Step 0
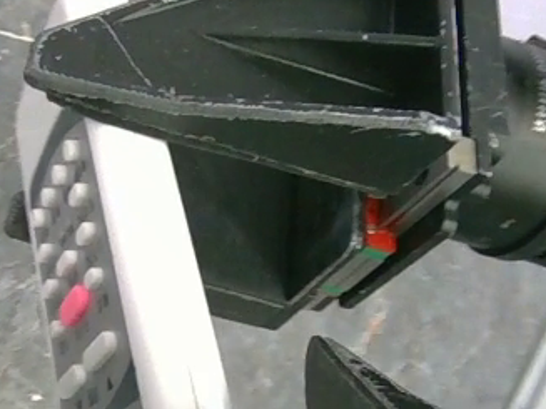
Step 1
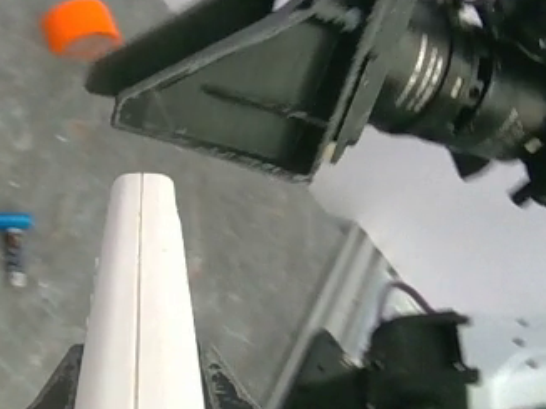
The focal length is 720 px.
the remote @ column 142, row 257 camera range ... 5 inches
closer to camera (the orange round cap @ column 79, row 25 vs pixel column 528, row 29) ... pixel column 528, row 29
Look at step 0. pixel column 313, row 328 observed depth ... 17 inches
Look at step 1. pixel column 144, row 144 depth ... 25 inches
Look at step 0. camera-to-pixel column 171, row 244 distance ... 5 inches
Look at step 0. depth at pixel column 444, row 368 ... 20 inches
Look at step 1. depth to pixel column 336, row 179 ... 33 inches
